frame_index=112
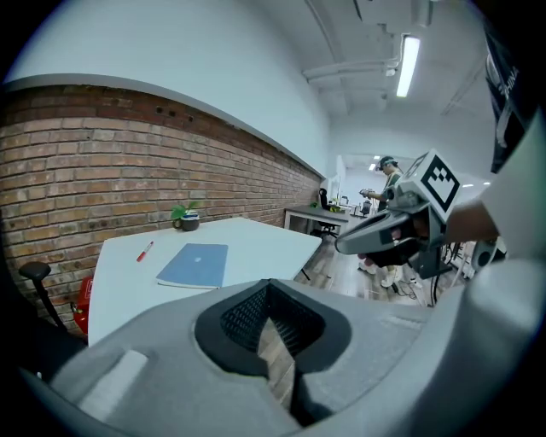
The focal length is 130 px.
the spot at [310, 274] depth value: 1.537 m
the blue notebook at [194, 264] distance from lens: 0.315 m
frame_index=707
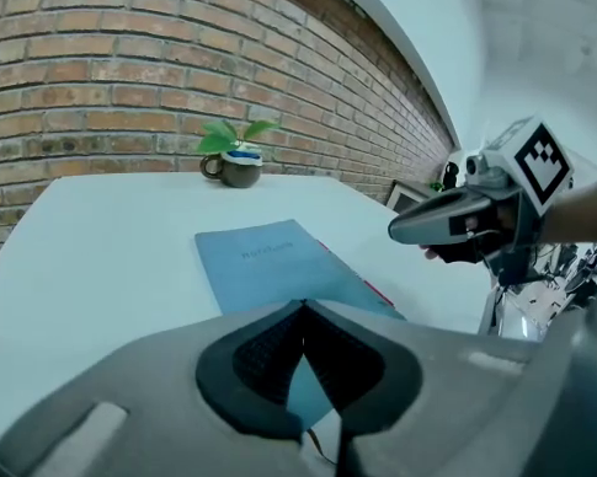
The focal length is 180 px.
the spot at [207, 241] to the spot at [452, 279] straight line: 0.403 m
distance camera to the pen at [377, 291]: 0.211 m
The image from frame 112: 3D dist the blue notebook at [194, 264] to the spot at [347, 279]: 1.806 m
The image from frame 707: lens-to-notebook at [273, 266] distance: 0.214 m
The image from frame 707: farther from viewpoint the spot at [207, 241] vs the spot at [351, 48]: the spot at [351, 48]
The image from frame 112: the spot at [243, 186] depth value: 1.072 m
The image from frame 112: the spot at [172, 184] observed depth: 0.619 m
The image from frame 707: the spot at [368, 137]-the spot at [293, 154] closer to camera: the spot at [293, 154]
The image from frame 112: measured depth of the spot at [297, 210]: 1.670 m
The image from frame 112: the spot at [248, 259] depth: 0.382 m
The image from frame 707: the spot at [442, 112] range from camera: 1.107 m
